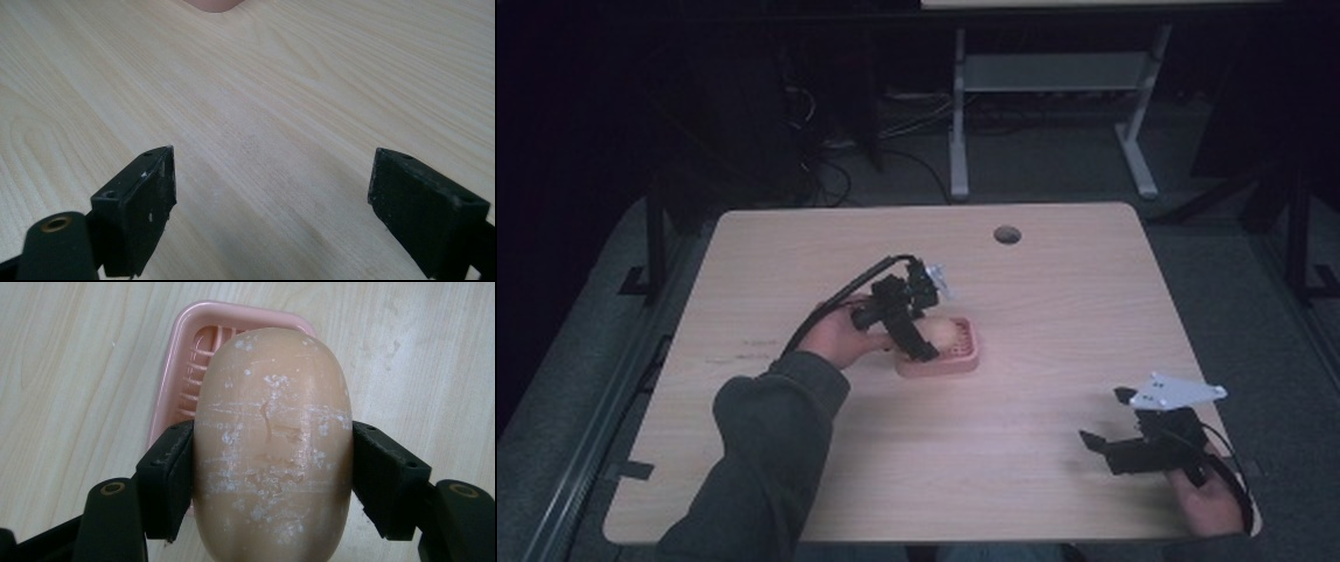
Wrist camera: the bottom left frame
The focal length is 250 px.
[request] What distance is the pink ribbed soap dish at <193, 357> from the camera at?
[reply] 15.8 centimeters.
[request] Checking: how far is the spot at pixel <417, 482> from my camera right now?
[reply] 6.6 centimeters.
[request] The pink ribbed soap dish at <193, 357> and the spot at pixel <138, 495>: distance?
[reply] 10.9 centimeters.
